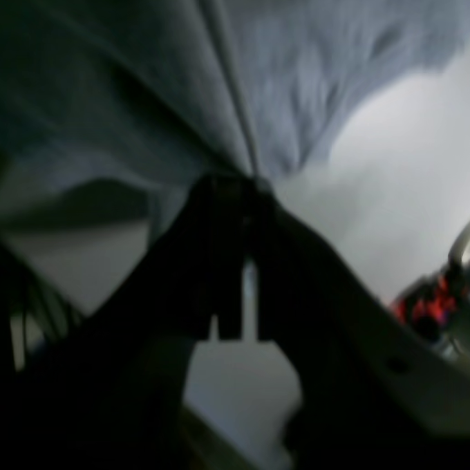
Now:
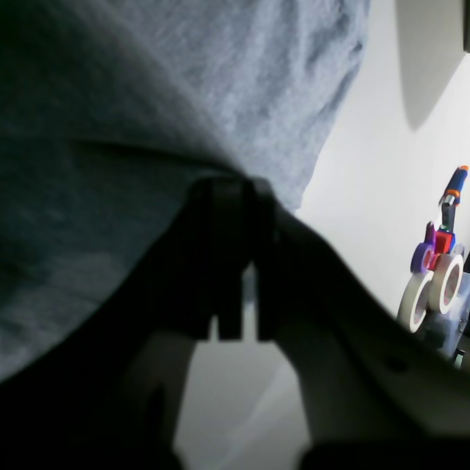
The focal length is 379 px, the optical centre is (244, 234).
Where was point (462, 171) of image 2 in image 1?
out of view
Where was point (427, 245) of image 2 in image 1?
out of view
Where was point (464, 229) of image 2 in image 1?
out of view
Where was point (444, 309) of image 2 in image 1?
out of view
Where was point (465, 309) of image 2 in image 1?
out of view
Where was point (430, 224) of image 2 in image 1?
out of view
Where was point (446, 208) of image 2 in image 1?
out of view
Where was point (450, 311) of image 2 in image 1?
out of view
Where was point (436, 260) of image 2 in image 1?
out of view
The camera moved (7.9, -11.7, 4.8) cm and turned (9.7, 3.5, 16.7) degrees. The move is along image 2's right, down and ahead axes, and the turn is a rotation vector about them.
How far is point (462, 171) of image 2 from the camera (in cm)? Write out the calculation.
Same point in image 1: out of view, so can't triangulate
Estimated depth ≈ 68.8 cm
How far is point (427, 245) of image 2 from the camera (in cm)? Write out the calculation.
Same point in image 1: out of view, so can't triangulate
Estimated depth ≈ 64.9 cm
